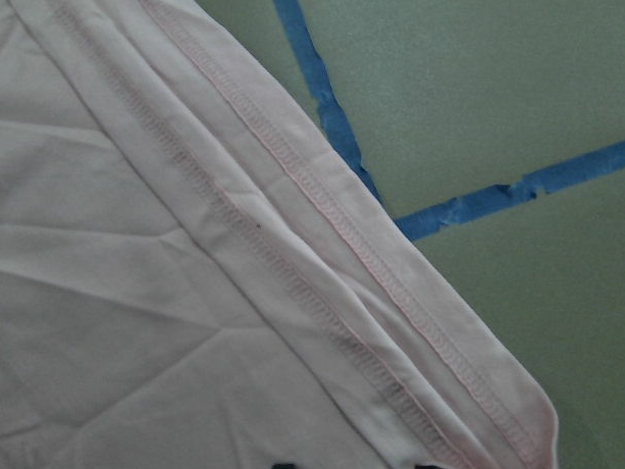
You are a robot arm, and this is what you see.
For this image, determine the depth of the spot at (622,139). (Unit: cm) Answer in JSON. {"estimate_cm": 17.6}
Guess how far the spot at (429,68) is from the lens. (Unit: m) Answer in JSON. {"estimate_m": 0.187}
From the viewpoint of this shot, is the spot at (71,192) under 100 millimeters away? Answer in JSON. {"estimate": false}
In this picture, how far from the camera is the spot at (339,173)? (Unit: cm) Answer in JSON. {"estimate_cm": 17.5}
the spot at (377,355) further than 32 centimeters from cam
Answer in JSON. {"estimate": false}
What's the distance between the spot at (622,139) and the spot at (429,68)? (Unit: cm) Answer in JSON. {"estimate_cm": 7.7}
